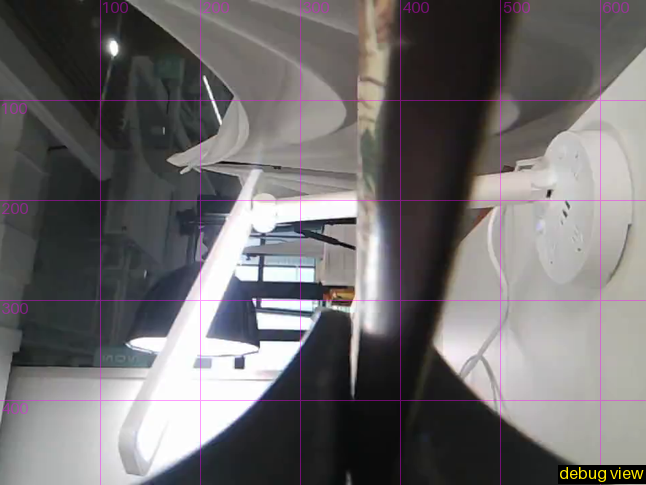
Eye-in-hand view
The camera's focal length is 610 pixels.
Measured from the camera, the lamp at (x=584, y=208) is 0.5 m away.
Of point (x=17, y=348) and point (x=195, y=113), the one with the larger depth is point (x=195, y=113).
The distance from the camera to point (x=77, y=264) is 4.6 m.
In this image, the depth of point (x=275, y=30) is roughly 1.7 m.
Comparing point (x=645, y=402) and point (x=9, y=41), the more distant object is point (x=9, y=41).
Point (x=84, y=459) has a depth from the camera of 3.6 m.
